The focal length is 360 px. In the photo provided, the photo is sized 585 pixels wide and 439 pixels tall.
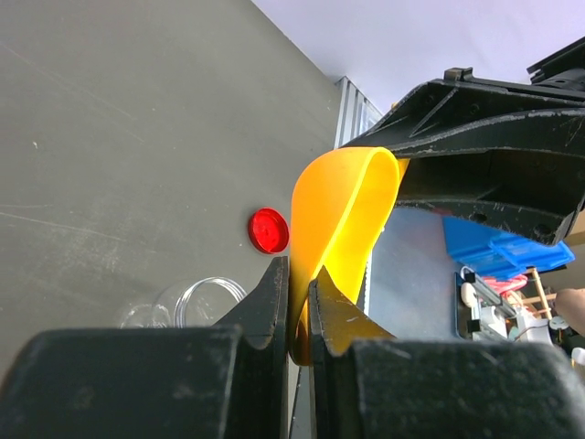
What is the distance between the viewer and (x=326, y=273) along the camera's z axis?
12.1 centimetres

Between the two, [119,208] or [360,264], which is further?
[119,208]

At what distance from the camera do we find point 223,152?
0.491 metres

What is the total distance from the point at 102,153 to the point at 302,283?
0.344 metres

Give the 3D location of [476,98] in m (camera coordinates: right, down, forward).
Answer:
(0.102, -0.069, 0.200)

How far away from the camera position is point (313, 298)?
97mm

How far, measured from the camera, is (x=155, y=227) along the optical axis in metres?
0.388

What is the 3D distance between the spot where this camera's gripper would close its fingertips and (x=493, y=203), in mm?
129

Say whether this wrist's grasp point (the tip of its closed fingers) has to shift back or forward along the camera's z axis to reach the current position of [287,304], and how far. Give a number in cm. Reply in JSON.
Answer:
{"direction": "back", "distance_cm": 5.6}

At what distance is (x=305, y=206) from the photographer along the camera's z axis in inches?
5.44

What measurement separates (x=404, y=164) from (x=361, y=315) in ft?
0.465

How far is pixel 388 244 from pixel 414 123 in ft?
1.748

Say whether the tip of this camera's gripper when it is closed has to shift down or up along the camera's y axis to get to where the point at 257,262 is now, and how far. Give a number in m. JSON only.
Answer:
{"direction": "down", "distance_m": 0.037}

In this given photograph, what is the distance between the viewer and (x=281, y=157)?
1.882 ft

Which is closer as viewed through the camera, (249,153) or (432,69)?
(249,153)

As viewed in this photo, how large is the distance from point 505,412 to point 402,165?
7.41 inches

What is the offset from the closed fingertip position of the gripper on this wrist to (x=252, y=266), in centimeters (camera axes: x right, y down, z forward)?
(-5.9, 4.1, 31.6)

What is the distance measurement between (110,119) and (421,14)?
0.590 metres

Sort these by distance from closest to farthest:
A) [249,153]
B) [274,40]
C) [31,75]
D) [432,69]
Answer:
[31,75] → [249,153] → [274,40] → [432,69]

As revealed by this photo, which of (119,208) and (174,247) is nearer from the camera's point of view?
(119,208)

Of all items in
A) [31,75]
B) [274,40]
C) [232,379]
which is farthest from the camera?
[274,40]

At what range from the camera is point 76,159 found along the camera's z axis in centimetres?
35.2

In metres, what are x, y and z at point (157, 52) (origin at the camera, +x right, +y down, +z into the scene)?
(-0.183, -0.219, 0.464)

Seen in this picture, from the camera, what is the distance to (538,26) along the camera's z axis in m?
0.663

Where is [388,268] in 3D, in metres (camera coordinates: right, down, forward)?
(0.177, 0.093, 0.689)

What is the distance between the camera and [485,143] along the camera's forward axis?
0.187 metres

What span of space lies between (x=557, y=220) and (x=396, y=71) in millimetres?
684
